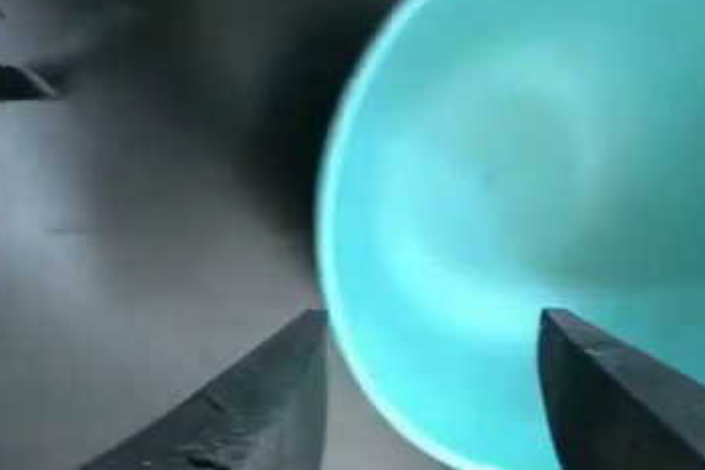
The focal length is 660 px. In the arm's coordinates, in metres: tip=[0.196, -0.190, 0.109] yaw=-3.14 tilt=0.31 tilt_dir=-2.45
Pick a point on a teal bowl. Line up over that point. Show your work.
Teal bowl: pixel (593, 177)
Spot straight below the gripper: (362, 261)
Error right in the picture ≈ 0.091 m
Error up in the picture ≈ 0.019 m
Picture right, in the arm's axes = (cos(yaw), sin(yaw)) = (cos(-3.14), sin(-3.14)) = (-1.000, -0.002)
Picture up, in the arm's axes = (-sin(yaw), cos(yaw)) = (0.002, -1.000)
Move = error right × picture right + error up × picture up = 0.091 × (-1.000, -0.002) + 0.019 × (0.002, -1.000) = (-0.091, -0.019) m
Goal = tip + move = (0.196, -0.190) + (-0.091, -0.019) = (0.105, -0.209) m
Distance to move = √((-0.091)² + (-0.019)²) = 0.093 m
Lined up before the move (within 0.02 m)? 0.093 ≥ 0.02, so no
